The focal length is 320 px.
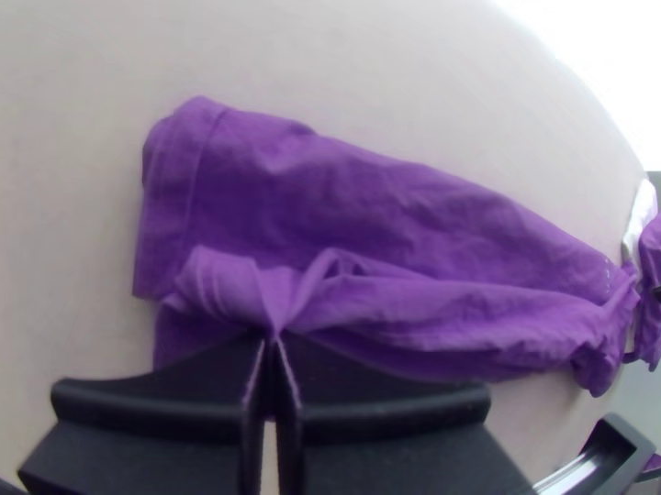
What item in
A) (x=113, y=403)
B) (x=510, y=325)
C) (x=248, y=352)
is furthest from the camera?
(x=510, y=325)

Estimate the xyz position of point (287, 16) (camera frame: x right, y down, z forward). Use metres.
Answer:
(-0.020, -0.152, 0.166)

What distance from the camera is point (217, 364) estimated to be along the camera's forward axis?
65mm

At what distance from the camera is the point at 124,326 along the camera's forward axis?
14.9 cm

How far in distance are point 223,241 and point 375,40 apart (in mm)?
173

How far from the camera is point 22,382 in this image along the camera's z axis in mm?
122

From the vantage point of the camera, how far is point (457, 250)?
19.4 cm

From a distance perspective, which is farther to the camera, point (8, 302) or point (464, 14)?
point (464, 14)

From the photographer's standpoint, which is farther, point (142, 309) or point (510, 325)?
point (510, 325)

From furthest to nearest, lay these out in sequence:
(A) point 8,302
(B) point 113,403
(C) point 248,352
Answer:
(A) point 8,302, (C) point 248,352, (B) point 113,403

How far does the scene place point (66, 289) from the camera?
0.135 meters

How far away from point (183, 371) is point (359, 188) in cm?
11.8

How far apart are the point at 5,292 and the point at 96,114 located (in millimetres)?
130

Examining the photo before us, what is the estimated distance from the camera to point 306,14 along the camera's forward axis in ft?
0.558

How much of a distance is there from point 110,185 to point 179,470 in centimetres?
16.3

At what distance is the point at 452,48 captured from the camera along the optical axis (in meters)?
0.210

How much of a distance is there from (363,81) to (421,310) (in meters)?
0.144

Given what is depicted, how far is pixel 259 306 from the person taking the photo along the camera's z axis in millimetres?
105

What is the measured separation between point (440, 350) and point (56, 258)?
233 mm

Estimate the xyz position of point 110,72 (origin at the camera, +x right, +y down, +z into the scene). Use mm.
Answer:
(-124, -108, 133)

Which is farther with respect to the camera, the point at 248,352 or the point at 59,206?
the point at 59,206

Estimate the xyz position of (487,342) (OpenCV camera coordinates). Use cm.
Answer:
(10.5, 6.0, 18.3)

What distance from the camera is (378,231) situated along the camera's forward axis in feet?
0.535
